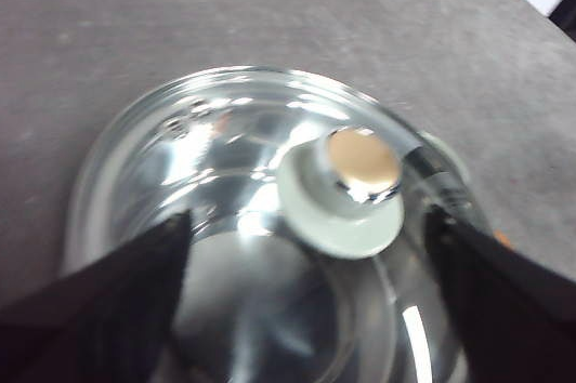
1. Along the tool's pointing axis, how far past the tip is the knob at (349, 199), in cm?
It's 9.0 centimetres.
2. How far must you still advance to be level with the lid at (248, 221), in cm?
Estimated 20.1 centimetres.
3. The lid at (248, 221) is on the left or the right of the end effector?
It's left for the lid at (248, 221).
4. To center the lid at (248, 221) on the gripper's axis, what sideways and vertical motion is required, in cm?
To center the lid at (248, 221) on the tool axis, the gripper moves 4.6 centimetres left and 11.8 centimetres down.
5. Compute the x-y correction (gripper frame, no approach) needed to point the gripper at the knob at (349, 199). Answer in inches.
Move the gripper 0.6 inches right and 1.5 inches down.
